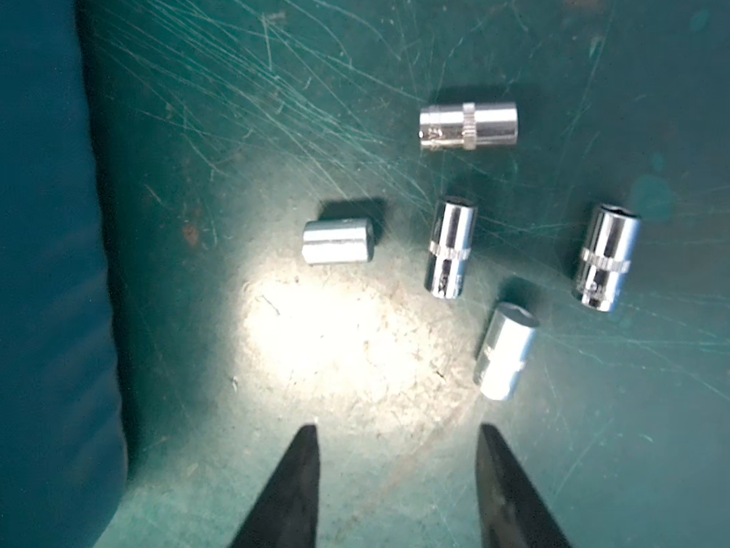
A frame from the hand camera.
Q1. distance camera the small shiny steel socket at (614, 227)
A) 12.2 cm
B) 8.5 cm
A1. A

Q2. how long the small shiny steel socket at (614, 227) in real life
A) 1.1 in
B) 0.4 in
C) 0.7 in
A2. A

